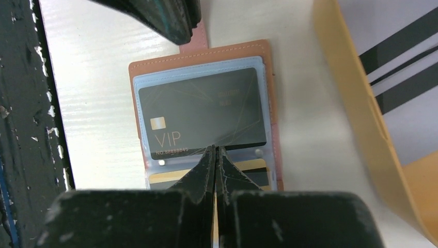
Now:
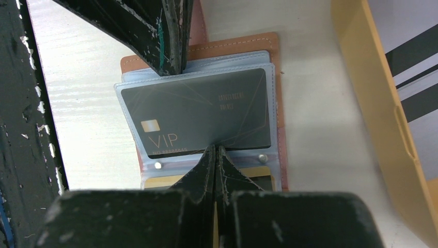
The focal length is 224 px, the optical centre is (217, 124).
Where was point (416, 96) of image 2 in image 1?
[388, 92]
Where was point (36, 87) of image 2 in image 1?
[47, 92]
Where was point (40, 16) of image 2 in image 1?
[53, 28]
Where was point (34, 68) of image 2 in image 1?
[46, 75]
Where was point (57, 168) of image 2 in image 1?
[64, 168]
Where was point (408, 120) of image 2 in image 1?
[383, 111]
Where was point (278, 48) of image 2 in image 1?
[269, 53]
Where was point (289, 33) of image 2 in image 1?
[278, 40]
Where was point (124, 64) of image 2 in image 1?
[132, 68]
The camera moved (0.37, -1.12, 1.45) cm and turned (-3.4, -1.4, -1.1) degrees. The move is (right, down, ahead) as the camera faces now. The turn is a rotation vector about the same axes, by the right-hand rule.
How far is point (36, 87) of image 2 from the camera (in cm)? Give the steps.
Match in image 1: (47, 92)
Lens distortion: small
Corrected for the turn = (47, 92) rotated by (3.4, 1.4, 1.1) degrees = (54, 76)
Disparity in x = 54 - 36 = 18 px
Pixels from centre = 54 - 217 = -163 px
Depth = (focal length * move right - pixels from centre * move ahead) / disparity = (224 * 0.37 - (-163) * 1.45) / 18 = (82.88 - (-236.35)) / 18 = 319.23 / 18 = 17.7 cm
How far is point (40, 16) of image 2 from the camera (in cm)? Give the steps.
Match in image 1: (53, 28)
Lens distortion: small
Corrected for the turn = (53, 28) rotated by (3.4, 1.4, 1.1) degrees = (59, 11)
Disparity in x = 59 - 40 = 19 px
Pixels from centre = 59 - 217 = -158 px
Depth = (focal length * move right - pixels from centre * move ahead) / disparity = (224 * 0.37 - (-158) * 1.45) / 19 = (82.88 - (-229.1)) / 19 = 311.98 / 19 = 16.4 cm
